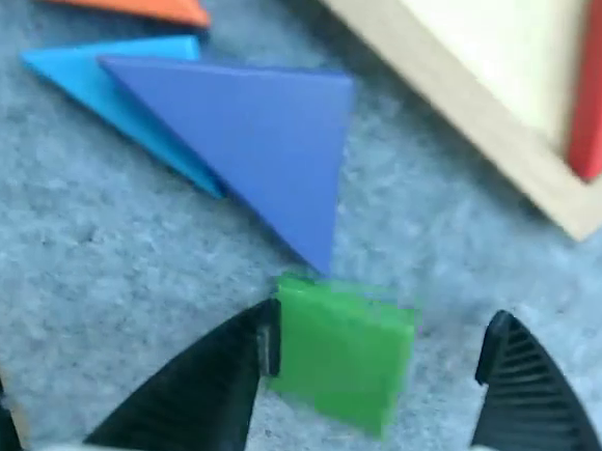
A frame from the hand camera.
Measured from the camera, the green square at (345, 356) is five inches away.
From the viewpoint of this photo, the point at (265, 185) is four inches away.
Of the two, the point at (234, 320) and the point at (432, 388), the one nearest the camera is the point at (234, 320).
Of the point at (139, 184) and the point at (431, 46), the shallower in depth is the point at (431, 46).
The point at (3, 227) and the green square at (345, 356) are four inches apart.
